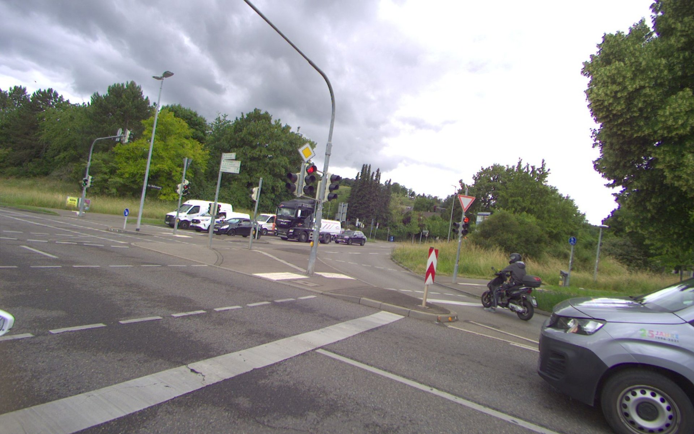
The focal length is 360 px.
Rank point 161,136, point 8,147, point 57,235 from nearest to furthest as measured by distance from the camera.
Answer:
1. point 57,235
2. point 161,136
3. point 8,147

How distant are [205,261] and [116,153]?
4246cm

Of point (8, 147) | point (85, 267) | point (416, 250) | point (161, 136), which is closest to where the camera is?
point (85, 267)

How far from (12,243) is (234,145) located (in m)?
48.5

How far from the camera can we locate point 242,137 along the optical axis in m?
54.2

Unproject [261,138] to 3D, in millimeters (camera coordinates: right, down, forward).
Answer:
(-13200, -12863, 54079)

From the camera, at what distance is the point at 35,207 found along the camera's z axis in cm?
2983

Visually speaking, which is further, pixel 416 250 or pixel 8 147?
pixel 8 147

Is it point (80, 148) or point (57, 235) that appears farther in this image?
point (80, 148)

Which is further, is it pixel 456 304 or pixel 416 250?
pixel 416 250

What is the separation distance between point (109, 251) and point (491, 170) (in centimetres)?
4128

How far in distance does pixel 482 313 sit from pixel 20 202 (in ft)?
123

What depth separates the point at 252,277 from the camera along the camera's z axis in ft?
30.1

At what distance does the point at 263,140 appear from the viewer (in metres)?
54.0

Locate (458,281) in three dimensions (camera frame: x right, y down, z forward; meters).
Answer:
(5.31, 2.55, 17.22)

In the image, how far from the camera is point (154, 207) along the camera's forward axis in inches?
1608

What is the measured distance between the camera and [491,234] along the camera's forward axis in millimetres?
25760

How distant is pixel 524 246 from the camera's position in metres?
24.6

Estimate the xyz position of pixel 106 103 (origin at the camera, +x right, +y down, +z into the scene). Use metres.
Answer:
(-30.64, -14.95, 45.08)

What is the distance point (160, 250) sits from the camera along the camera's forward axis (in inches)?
477

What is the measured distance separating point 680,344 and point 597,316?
0.60 meters

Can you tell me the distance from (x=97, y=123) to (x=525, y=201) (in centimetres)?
5390

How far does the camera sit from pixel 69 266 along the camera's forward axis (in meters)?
7.47
